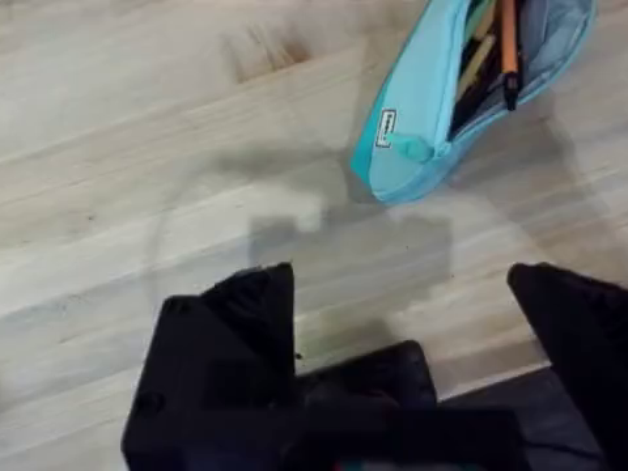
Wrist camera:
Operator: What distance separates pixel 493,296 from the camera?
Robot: 48.3 centimetres.
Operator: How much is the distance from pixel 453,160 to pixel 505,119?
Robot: 9.6 centimetres.
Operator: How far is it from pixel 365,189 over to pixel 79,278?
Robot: 29.3 centimetres.
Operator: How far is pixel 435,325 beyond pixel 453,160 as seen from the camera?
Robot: 7.2 centimetres.
